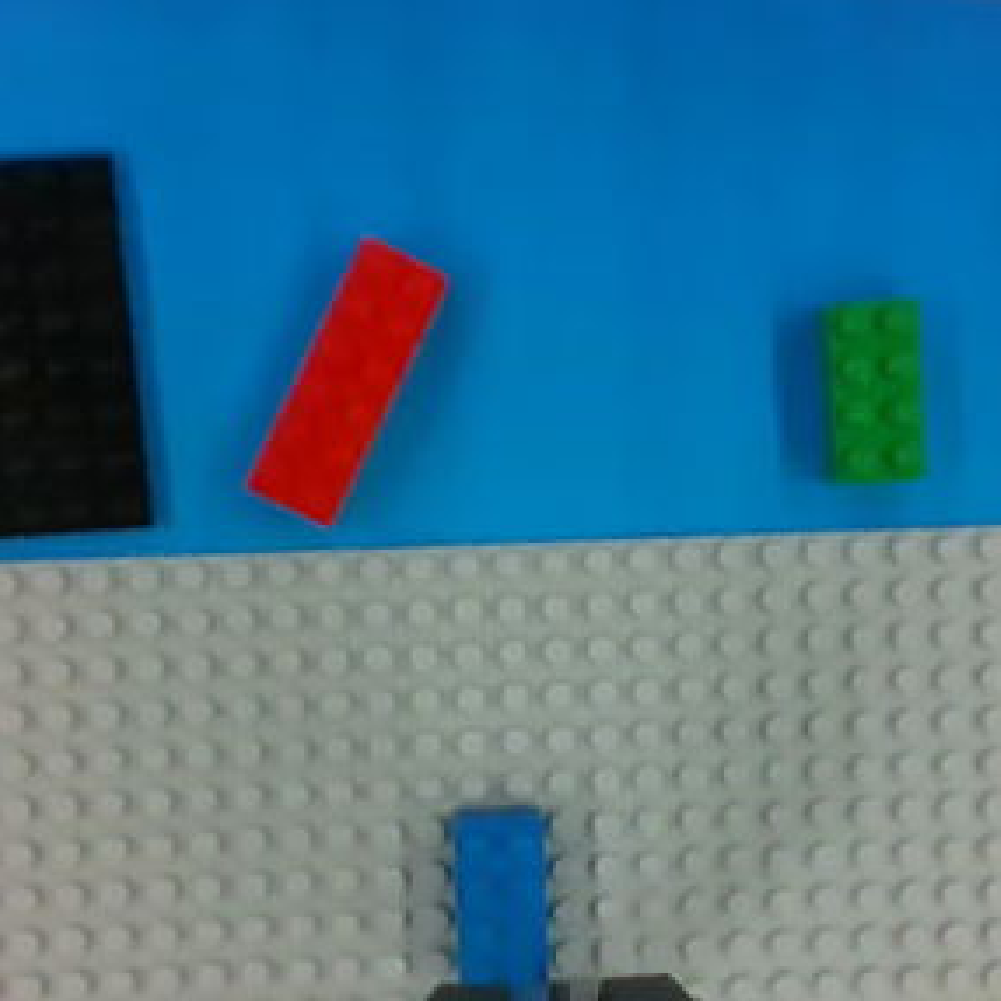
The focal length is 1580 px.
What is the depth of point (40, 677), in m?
0.28
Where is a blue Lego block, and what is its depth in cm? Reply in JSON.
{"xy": [502, 897], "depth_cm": 27.9}
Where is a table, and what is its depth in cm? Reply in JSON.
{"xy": [628, 113], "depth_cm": 27.8}
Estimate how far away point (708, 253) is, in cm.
28.1
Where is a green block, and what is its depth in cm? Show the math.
Pixel: (873, 393)
Endpoints: (866, 303), (879, 481)
Span in pixels = √((879 - 866)² + (481 - 303)²) = 178 px
Real span ≈ 3.1 cm
Distance from the camera = focal length · real span / span in pixels = 1580 · 3.1 / 178 = 27.5 cm
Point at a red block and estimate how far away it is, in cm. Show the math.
Pixel: (351, 379)
Endpoints: (287, 506), (408, 257)
Span in pixels = √((408 - 287)² + (506 - 257)²) = 277 px
Real span ≈ 4.7 cm
Distance from the camera = focal length · real span / span in pixels = 1580 · 4.7 / 277 = 26.8 cm
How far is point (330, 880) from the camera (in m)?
0.28
